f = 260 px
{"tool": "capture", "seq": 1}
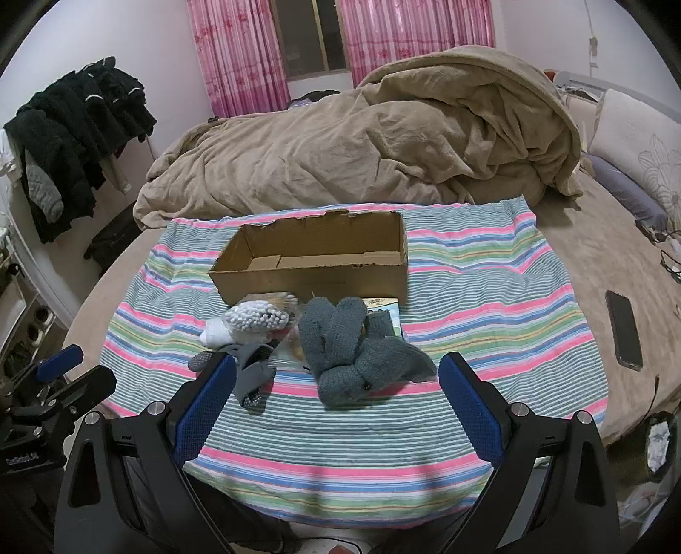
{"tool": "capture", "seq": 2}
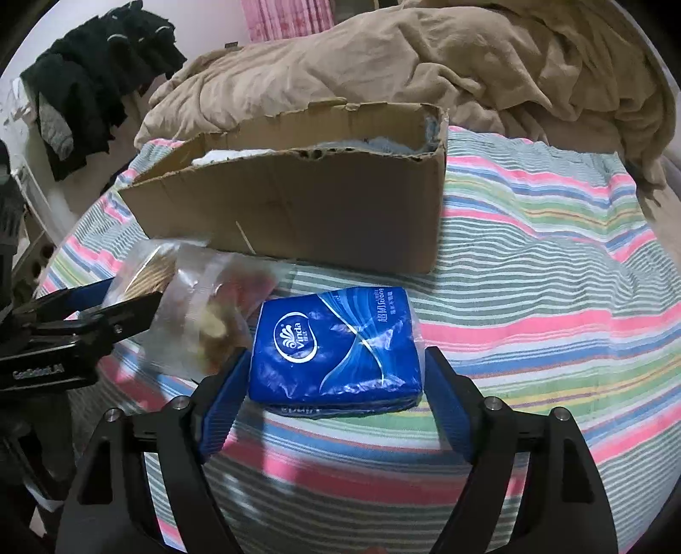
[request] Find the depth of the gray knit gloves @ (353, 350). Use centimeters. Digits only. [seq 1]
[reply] 22.2
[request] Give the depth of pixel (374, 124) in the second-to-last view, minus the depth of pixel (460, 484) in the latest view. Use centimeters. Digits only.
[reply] 37.4
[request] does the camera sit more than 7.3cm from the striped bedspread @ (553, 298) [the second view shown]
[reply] yes
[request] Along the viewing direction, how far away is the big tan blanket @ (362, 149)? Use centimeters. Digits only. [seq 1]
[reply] 45.5
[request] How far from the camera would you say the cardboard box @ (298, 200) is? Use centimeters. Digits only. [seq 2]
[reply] 11.8
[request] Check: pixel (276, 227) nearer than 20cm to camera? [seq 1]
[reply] no
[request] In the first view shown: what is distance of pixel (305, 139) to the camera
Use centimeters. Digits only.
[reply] 51.4
